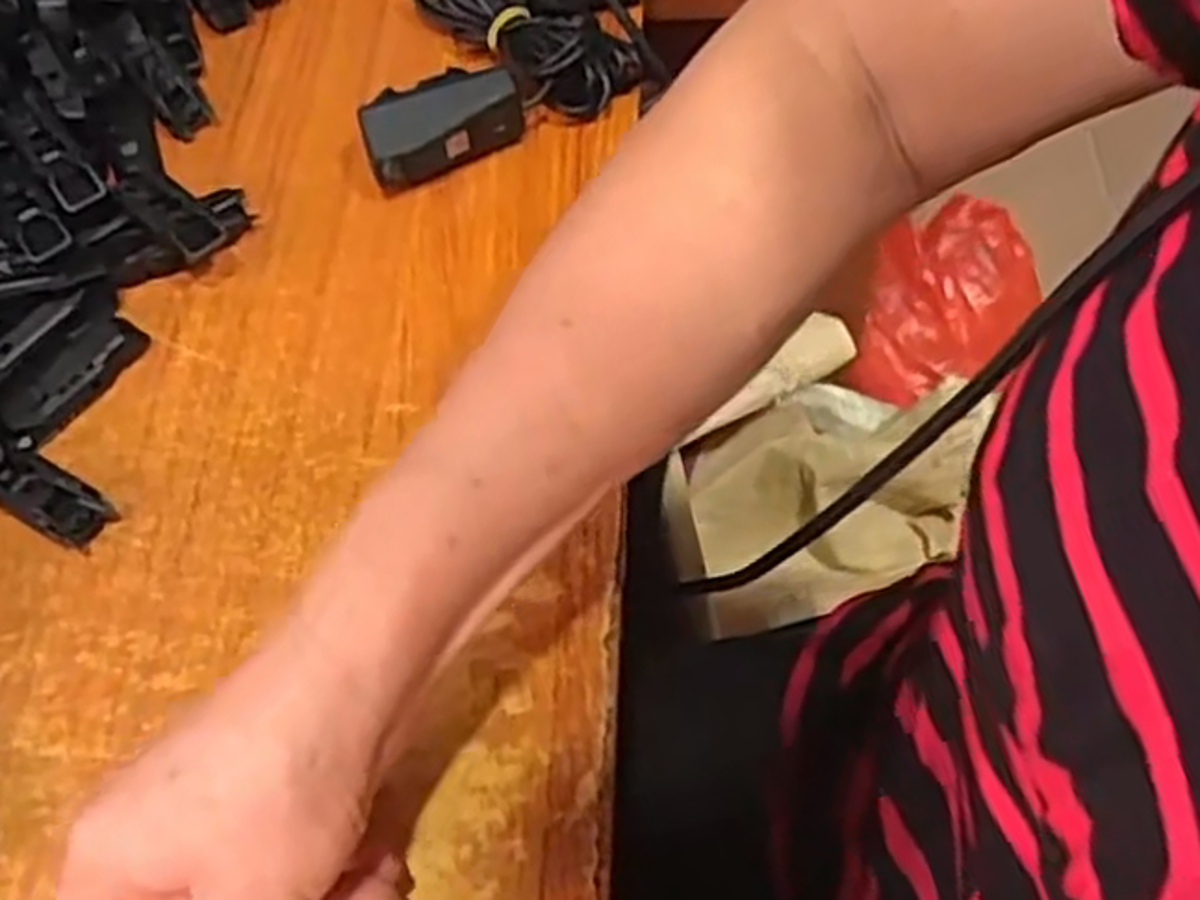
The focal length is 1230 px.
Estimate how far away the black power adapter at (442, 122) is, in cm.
53.4
